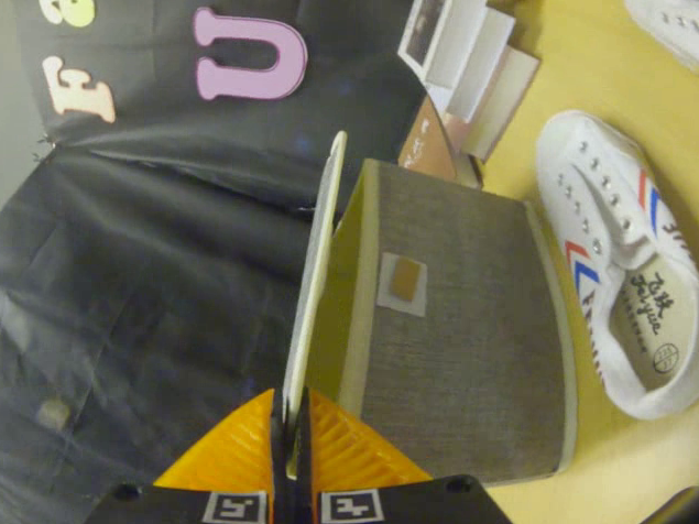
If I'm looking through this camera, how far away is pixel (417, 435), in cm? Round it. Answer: 15
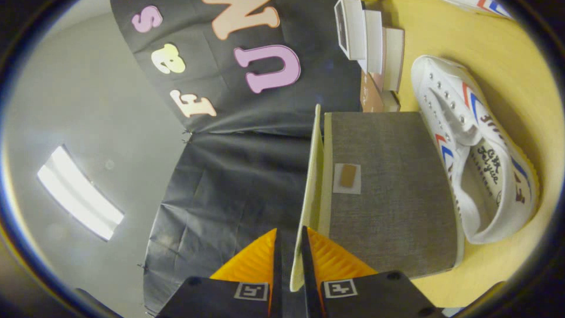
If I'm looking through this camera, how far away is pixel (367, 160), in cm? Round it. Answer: 20
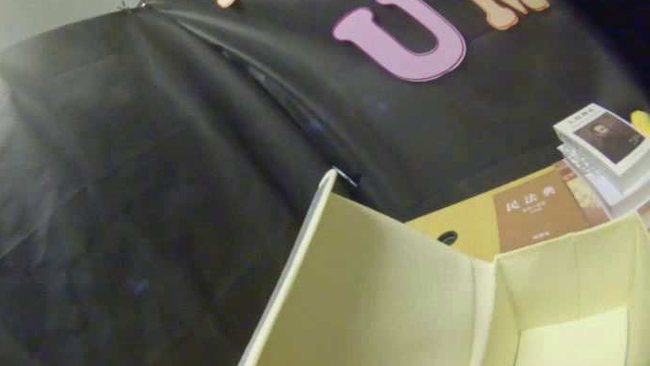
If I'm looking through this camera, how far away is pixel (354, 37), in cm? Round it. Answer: 83
